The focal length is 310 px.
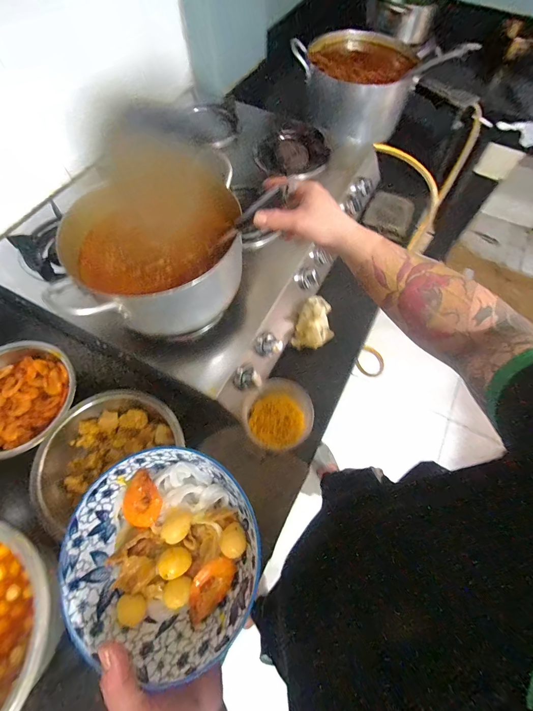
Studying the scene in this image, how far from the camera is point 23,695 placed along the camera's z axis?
361mm

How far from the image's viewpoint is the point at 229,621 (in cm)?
25.6

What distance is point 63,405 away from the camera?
571 mm

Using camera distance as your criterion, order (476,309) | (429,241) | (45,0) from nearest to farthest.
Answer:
(476,309), (45,0), (429,241)

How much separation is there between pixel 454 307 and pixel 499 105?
185.6 cm

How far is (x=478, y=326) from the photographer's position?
0.332 m

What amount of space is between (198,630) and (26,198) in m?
0.912

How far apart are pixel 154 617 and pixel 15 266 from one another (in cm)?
69.5

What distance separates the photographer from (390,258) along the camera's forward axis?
36.5cm

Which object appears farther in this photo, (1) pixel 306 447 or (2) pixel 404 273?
(1) pixel 306 447

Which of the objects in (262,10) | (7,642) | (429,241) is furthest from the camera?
(429,241)

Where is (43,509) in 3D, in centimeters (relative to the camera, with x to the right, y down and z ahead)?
(-35.6, 24.6, 49.0)

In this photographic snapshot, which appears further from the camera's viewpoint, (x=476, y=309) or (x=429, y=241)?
(x=429, y=241)

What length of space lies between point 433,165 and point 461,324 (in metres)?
1.294

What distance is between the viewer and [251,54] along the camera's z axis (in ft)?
3.580

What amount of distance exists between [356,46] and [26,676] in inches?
60.37

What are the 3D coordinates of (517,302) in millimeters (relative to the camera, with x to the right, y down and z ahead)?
(1706, -358, 2087)

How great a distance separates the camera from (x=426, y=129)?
1.193 m

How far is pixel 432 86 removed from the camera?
107.2cm

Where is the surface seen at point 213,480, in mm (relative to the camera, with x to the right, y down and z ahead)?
(-55, 130, 321)

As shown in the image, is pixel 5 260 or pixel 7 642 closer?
pixel 7 642

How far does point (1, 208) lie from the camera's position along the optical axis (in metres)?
0.687

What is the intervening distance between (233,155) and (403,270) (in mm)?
725
